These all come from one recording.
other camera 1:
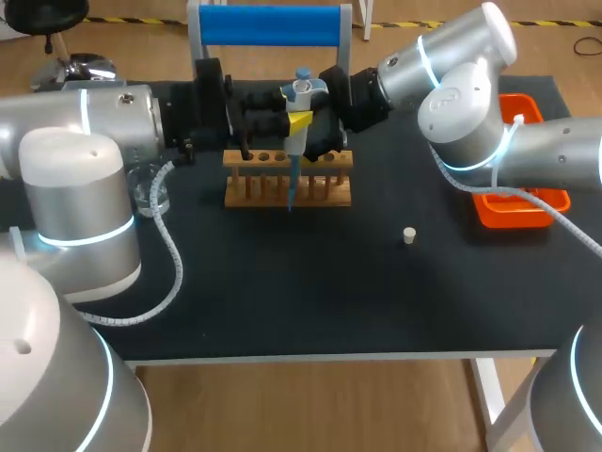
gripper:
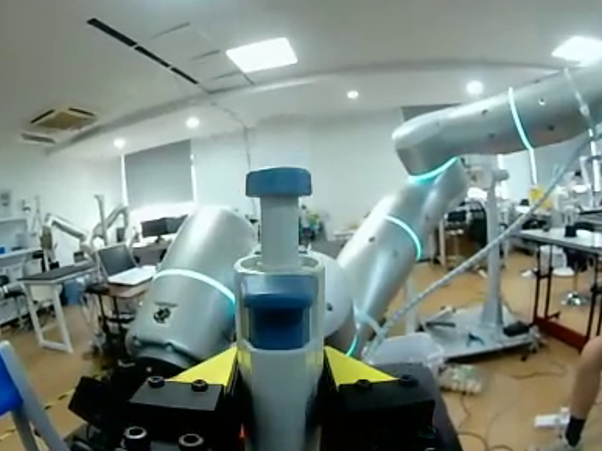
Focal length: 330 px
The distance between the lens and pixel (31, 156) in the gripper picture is 3.8 m.
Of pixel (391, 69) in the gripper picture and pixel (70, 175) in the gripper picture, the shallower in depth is pixel (391, 69) in the gripper picture.
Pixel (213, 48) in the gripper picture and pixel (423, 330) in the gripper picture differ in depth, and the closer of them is pixel (423, 330) in the gripper picture.
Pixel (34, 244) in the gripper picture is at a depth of 3.7 m.
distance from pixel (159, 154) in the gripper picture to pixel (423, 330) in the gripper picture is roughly 5.3 m
